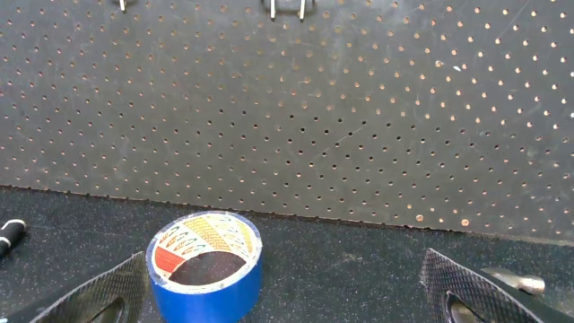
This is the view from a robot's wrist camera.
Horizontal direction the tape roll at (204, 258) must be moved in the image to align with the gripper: right.
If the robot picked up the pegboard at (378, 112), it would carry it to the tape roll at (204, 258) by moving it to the left in the frame.
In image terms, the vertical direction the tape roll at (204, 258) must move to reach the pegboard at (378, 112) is up.
